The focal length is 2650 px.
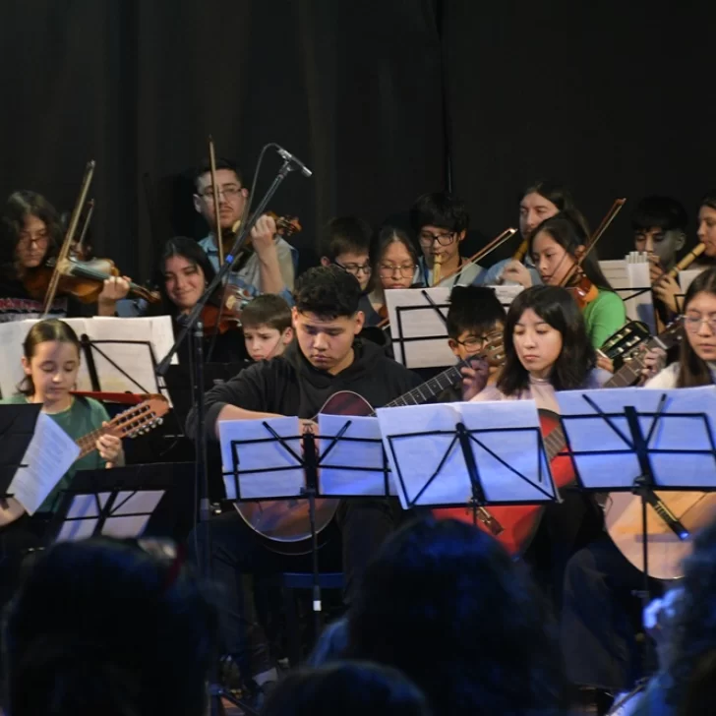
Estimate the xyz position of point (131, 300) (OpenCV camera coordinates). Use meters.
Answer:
(-1.03, -0.26, 12.02)

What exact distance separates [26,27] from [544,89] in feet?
9.20

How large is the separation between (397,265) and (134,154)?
7.75 feet

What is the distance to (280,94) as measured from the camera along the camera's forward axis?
13703 millimetres

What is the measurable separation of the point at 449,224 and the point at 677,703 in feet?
32.6

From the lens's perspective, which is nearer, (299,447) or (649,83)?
(299,447)

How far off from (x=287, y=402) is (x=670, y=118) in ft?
18.2

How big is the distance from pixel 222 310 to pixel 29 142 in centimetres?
289

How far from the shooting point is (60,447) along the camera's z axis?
329 inches

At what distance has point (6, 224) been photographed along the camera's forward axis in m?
11.1

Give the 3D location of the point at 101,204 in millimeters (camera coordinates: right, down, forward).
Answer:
(-1277, -767, 13227)

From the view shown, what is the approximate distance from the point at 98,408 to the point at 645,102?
533 centimetres

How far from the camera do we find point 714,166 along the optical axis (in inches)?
547

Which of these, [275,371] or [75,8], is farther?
[75,8]

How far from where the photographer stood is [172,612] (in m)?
2.67

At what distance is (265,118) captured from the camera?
44.9 ft

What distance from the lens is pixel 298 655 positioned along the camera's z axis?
877cm

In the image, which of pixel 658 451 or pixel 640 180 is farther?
pixel 640 180

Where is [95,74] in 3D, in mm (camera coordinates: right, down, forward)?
(-1305, -1413, 13211)

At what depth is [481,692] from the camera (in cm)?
302

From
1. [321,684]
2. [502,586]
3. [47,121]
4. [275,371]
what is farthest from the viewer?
[47,121]

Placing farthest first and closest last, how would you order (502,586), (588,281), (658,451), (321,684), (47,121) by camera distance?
(47,121)
(588,281)
(658,451)
(502,586)
(321,684)

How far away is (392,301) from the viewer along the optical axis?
981cm
